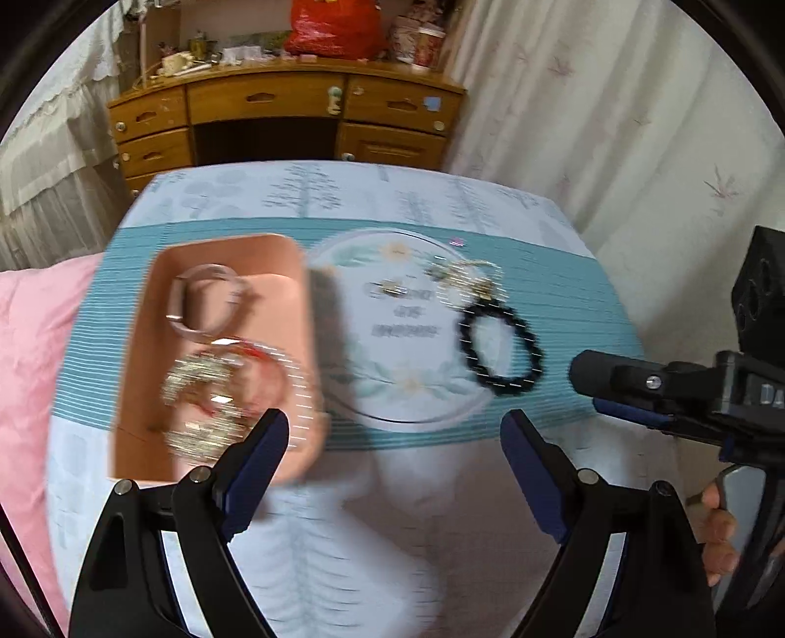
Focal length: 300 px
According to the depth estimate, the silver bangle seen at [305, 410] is 18.8 cm from the camera.
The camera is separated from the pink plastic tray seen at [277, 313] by 22.3 cm.
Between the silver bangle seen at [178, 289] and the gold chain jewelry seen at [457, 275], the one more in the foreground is the silver bangle.
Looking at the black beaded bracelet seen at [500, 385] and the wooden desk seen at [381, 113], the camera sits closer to the black beaded bracelet.
